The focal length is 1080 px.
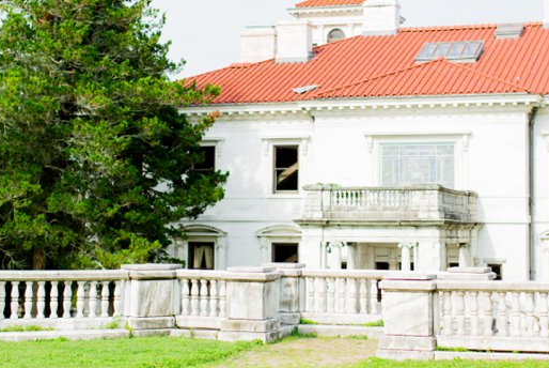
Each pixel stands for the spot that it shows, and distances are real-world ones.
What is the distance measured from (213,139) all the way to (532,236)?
11406 mm

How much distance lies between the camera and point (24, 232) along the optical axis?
2795 centimetres

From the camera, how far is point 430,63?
36278 millimetres

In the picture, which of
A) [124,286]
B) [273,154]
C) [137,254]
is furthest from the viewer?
[273,154]

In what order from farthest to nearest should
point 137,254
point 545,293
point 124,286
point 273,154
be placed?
point 273,154 > point 137,254 > point 124,286 > point 545,293

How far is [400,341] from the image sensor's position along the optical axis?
14.0m

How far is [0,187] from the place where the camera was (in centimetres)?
2708

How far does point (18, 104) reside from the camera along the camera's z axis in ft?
87.0

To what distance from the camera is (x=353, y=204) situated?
107 feet

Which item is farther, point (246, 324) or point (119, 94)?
point (119, 94)

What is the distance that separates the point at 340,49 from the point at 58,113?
1428cm

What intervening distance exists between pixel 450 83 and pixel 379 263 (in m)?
6.29

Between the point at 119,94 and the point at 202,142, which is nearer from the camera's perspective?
the point at 119,94

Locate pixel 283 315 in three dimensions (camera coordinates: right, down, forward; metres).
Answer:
(0.14, 2.03, 16.89)

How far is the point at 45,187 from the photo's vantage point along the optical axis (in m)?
29.9

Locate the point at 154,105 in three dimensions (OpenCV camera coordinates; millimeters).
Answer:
(-3416, -2235, 30817)

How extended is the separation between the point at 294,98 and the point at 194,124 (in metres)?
3.60

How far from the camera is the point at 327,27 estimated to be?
63.2m

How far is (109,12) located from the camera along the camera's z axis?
30.1 m

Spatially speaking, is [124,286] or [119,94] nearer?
[124,286]

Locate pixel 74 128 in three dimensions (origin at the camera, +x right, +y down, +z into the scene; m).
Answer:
(-5.35, -1.47, 29.05)

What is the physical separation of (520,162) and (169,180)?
433 inches

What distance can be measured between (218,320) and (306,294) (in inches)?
68.8
